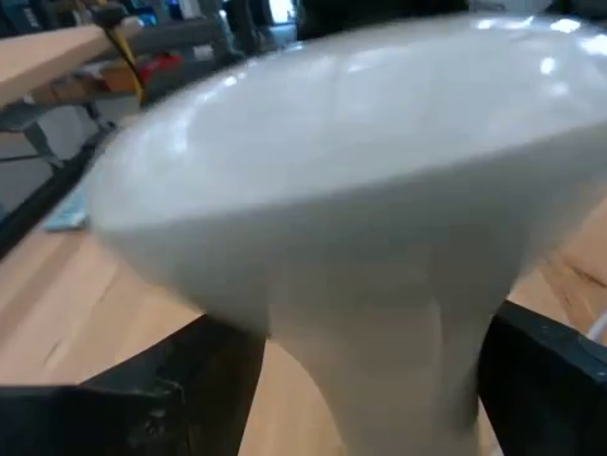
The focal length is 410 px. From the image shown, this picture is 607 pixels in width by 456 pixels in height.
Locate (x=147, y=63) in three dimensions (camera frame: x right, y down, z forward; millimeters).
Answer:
(-787, -829, 2128)

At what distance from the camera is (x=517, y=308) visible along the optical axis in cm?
8.4

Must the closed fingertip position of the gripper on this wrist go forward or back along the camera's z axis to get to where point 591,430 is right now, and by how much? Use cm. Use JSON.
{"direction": "back", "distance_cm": 5.2}

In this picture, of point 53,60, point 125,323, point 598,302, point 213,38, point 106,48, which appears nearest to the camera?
point 598,302

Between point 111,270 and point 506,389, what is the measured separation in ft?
1.172

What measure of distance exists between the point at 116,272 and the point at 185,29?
1.701 metres

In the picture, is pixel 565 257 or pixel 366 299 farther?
pixel 565 257

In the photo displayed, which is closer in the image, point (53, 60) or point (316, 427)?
point (316, 427)

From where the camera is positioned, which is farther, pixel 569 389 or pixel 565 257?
pixel 565 257

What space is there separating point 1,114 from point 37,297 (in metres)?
0.362

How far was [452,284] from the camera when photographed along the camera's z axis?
0.202 feet

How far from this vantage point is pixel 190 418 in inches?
2.45

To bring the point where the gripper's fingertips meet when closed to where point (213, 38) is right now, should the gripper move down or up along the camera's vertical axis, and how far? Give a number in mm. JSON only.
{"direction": "up", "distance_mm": 836}

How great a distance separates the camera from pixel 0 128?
1.911 feet

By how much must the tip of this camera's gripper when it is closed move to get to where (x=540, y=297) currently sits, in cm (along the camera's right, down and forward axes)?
(13.8, 2.5, 14.9)

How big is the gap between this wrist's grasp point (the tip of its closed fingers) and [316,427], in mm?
141

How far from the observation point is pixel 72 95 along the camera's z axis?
2.253 m

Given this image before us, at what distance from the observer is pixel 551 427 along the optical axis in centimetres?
6.6

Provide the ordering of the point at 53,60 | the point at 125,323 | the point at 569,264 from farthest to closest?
the point at 53,60, the point at 125,323, the point at 569,264

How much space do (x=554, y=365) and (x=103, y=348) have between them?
0.989ft

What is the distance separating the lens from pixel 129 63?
0.832 m

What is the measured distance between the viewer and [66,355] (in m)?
0.298

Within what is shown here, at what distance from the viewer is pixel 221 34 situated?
1792mm

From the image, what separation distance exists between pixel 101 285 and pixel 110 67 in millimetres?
2104

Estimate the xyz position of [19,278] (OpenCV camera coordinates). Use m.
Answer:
(-0.257, 0.046, 0.386)

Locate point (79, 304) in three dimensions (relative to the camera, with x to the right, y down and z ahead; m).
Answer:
(-0.181, 0.062, 0.341)
